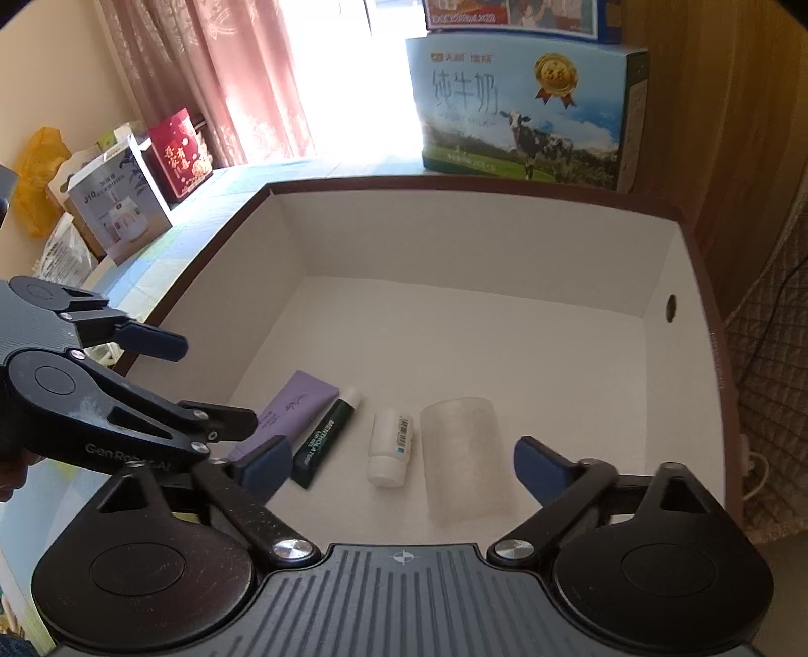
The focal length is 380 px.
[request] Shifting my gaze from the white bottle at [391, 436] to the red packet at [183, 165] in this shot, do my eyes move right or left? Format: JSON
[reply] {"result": "left"}
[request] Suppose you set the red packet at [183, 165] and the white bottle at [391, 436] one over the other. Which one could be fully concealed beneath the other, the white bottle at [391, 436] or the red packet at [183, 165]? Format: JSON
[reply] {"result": "the white bottle"}
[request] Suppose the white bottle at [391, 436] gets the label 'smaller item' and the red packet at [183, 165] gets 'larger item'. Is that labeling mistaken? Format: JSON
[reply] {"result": "no"}
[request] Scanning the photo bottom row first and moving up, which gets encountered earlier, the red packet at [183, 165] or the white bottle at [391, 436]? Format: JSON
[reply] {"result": "the white bottle"}
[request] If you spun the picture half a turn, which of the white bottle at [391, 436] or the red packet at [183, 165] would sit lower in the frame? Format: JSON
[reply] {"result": "the red packet"}
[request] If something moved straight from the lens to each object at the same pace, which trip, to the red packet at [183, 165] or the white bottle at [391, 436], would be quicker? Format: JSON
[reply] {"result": "the white bottle"}
